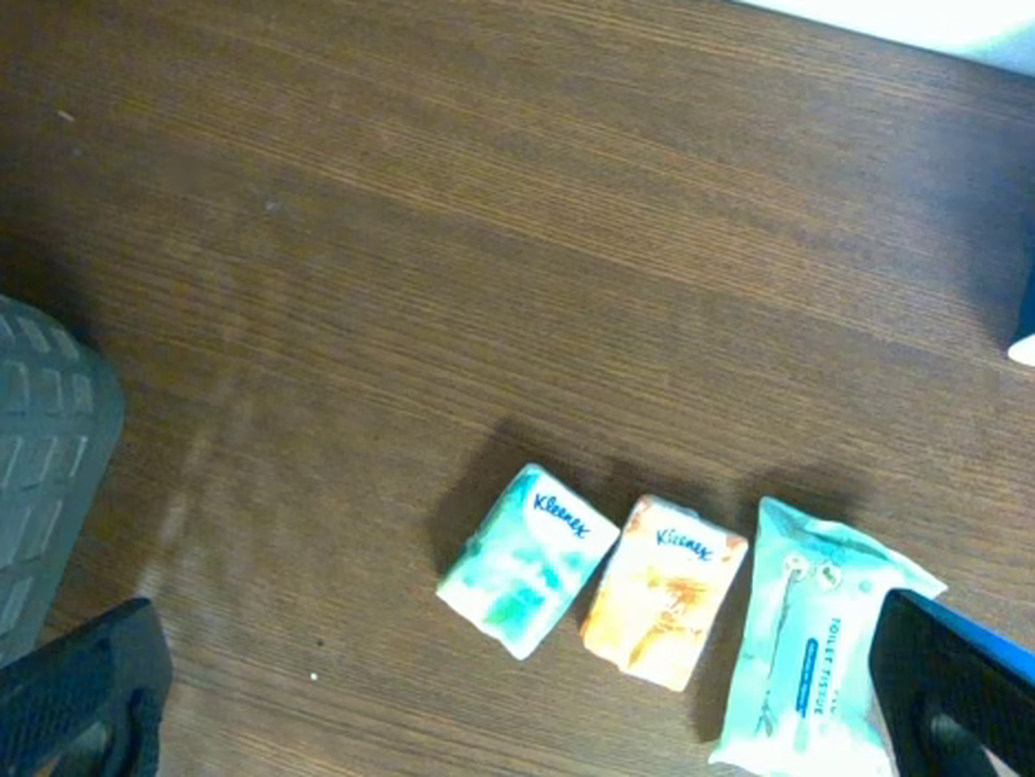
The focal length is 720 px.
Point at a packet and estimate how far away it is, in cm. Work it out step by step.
Position in the image: (539, 544)
Edge pixels: (478, 626), (576, 495)
Span in the image = √((576 - 478)² + (626 - 495)²) = 164 px
True span ≈ 7.5 cm
Depth = focal length · true span / span in the image = 720 · 7.5 / 164 = 32.9 cm
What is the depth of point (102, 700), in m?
0.081
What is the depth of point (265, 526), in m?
0.366
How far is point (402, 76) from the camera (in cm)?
38.1
